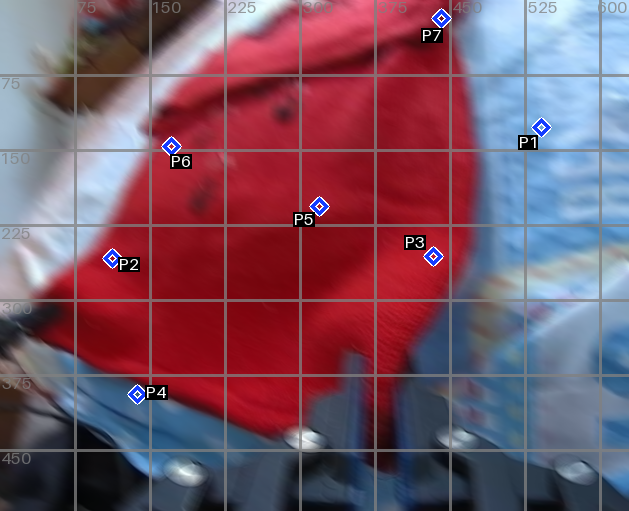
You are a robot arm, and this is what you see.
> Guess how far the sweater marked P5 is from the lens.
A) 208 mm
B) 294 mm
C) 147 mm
A
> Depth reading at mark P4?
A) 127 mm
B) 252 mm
B
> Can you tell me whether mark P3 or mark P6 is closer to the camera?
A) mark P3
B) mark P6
A
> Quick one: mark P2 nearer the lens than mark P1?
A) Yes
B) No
B
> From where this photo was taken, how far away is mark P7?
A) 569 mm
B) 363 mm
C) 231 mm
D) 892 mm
C
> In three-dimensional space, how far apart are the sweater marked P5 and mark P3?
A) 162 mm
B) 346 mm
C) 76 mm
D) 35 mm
C
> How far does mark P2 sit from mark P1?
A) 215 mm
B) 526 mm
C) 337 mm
C
